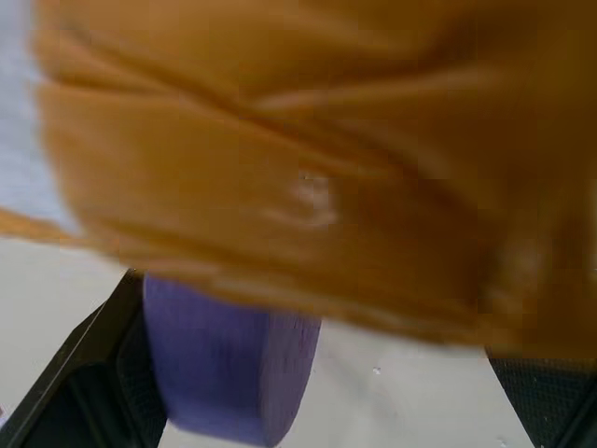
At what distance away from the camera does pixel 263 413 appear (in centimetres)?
6.0

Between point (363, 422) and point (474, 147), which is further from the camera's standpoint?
point (363, 422)

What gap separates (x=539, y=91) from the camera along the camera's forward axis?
0.051 m

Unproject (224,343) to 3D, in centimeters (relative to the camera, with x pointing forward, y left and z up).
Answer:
(6.1, 1.2, -1.9)

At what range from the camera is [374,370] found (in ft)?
0.588

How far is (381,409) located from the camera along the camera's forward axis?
17.8 cm

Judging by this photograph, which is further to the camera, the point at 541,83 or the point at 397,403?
the point at 397,403

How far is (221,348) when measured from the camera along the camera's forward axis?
6.1 centimetres

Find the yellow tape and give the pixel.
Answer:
(308,168)

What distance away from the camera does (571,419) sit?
0.063 m

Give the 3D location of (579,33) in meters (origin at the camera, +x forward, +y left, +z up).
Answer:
(0.050, -0.038, 0.026)

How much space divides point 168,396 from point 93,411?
0.44 inches

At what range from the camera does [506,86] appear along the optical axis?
0.170ft

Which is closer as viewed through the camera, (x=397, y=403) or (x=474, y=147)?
(x=474, y=147)

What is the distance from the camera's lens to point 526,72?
0.051 meters

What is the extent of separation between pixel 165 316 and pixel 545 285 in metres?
0.063
